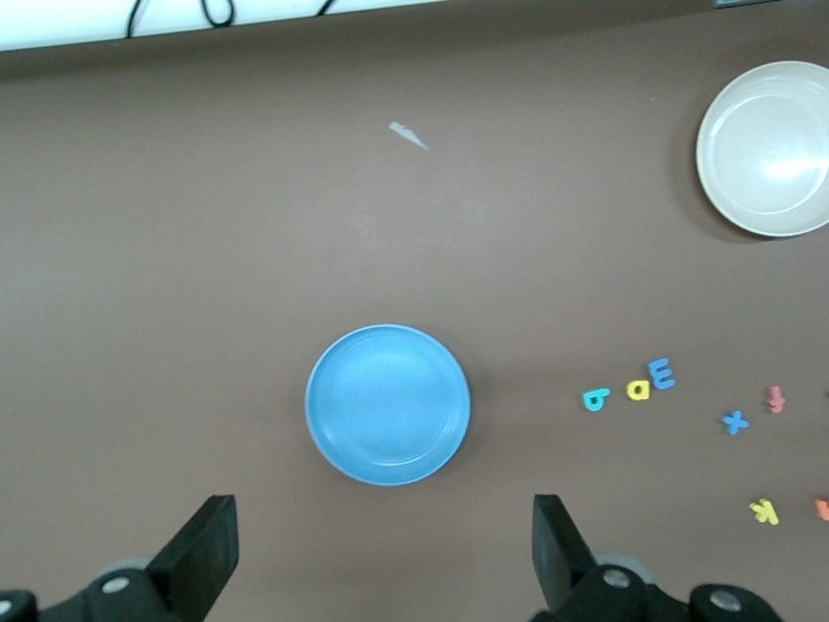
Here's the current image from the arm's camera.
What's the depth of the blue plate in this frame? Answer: 621 millimeters
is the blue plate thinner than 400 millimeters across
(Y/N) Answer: Y
